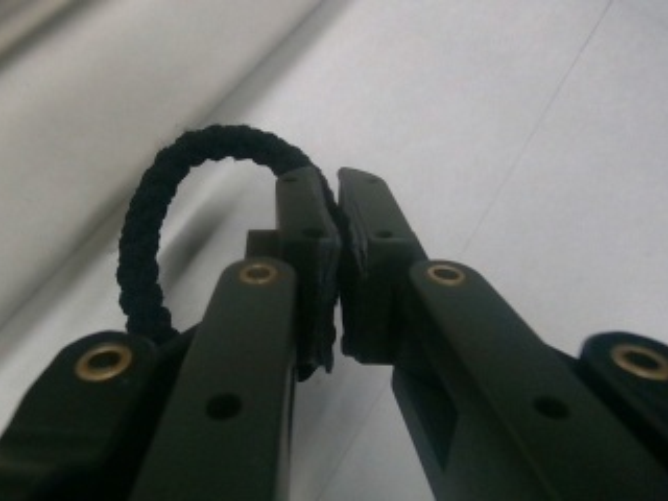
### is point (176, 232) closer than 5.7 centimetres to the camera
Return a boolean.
False

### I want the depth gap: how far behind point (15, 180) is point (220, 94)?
Approximately 2.3 centimetres.

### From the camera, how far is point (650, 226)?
Approximately 16.2 centimetres.

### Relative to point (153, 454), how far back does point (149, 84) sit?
Approximately 9.8 centimetres.

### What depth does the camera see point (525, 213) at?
Approximately 15.4 centimetres.

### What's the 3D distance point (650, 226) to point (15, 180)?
Approximately 20.4 centimetres.

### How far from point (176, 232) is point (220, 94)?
Approximately 5.1 centimetres.

